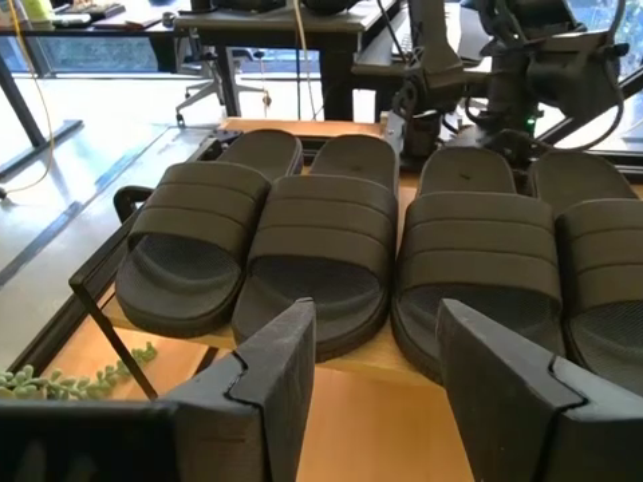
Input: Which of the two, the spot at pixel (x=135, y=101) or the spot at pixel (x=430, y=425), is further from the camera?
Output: spot at pixel (x=135, y=101)
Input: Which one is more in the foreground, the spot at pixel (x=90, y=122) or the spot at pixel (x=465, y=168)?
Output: spot at pixel (x=465, y=168)
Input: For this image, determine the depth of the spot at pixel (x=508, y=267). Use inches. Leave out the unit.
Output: 9.3
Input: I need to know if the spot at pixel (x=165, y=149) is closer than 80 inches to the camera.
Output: nope
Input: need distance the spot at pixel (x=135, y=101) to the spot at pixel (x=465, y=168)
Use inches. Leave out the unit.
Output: 139.8
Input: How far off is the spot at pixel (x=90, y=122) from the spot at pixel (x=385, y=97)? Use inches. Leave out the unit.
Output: 112.7
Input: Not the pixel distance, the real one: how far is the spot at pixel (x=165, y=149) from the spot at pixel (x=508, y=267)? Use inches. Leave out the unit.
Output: 111.5
